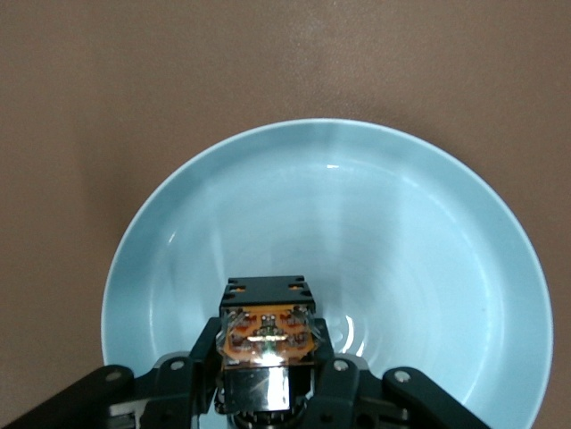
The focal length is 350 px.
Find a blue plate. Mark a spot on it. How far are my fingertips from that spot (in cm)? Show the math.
Where the fingertips would meet: at (266, 349), depth ≈ 16.4 cm
Blue plate: at (421, 267), depth ≈ 15.3 cm
Forward = object depth − fingertip depth = 15.3 − 16.4 = -1.1 cm
Right of the fingertips ≈ 6.9 cm
Down from the fingertips ≈ -4.0 cm
Distance = √(forward² + right² + down²) = √((-1.1)² + 6.9² + (-4.0)²) = 8.1 cm
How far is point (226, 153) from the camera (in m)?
0.14
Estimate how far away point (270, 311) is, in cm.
12.5
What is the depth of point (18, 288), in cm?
16.8
